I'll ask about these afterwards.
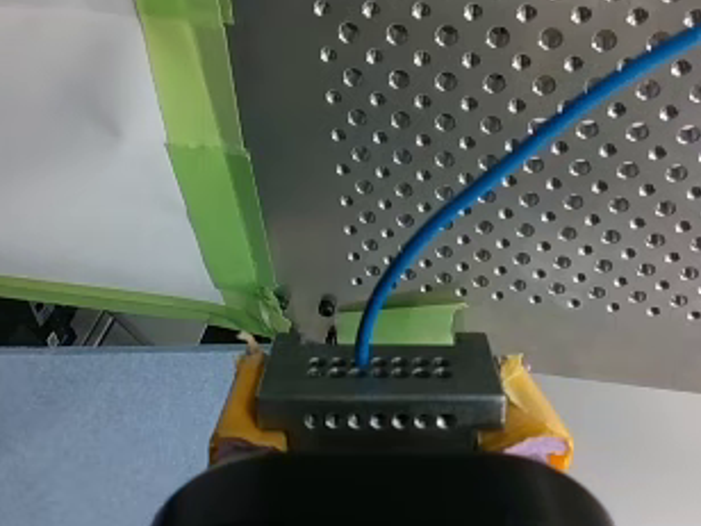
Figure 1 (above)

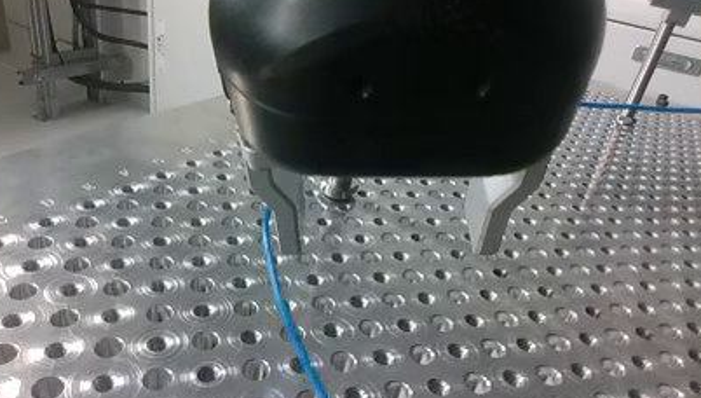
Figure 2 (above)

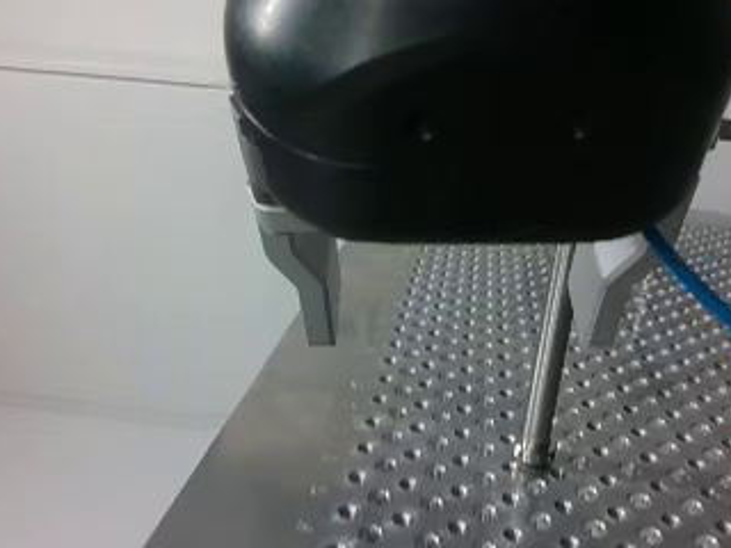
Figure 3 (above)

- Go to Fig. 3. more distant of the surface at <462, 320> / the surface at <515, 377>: The surface at <462, 320>.
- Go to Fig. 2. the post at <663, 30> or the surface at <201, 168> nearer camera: The surface at <201, 168>.
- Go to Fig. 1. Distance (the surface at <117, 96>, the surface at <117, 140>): 1.1 inches.
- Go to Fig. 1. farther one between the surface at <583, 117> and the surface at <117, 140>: The surface at <117, 140>.
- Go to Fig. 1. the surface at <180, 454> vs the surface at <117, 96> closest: The surface at <117, 96>.
